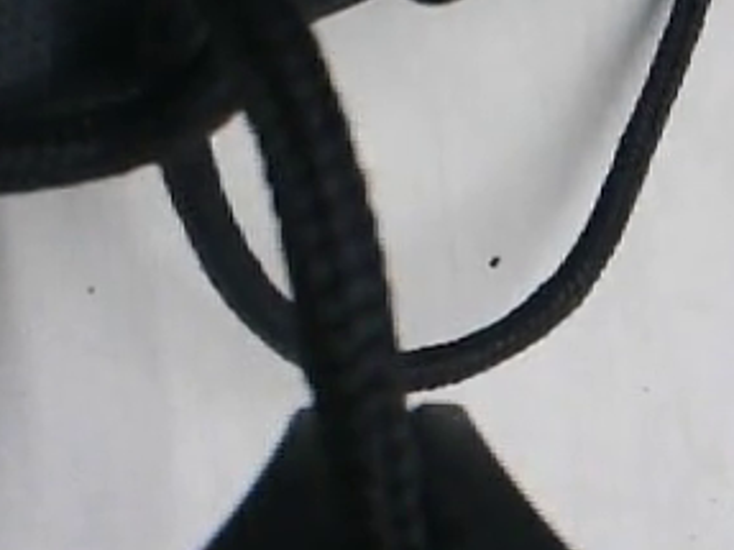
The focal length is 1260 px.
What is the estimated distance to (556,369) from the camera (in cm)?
24.0

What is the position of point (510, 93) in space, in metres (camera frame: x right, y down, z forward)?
(0.025, -0.032, 0.222)

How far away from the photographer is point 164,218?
197 millimetres

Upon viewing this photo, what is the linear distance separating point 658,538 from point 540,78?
100 mm

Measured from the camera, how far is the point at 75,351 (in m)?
0.195

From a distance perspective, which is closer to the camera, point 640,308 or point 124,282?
point 124,282

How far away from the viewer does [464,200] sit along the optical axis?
0.729ft

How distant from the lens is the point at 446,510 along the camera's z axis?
0.095 meters

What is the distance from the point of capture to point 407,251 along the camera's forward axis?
0.219m

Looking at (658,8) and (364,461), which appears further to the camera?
(658,8)

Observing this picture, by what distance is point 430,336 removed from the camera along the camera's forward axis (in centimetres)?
22.4

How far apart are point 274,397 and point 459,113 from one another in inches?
2.29

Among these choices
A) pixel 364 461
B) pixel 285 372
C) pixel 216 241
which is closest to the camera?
pixel 364 461

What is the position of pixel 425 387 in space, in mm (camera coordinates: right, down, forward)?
(10, 19, 212)

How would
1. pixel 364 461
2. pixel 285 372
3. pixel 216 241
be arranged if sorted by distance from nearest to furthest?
pixel 364 461
pixel 216 241
pixel 285 372

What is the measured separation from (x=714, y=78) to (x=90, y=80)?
16.3cm

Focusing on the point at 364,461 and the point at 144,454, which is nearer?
the point at 364,461

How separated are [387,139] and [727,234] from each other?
0.082 m

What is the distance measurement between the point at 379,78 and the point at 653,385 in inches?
3.48

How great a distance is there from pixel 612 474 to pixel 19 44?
0.174 m

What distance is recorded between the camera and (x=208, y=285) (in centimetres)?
20.2

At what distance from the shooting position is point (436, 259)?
222 mm

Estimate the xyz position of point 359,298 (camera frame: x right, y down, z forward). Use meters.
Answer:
(-0.001, 0.002, 0.086)
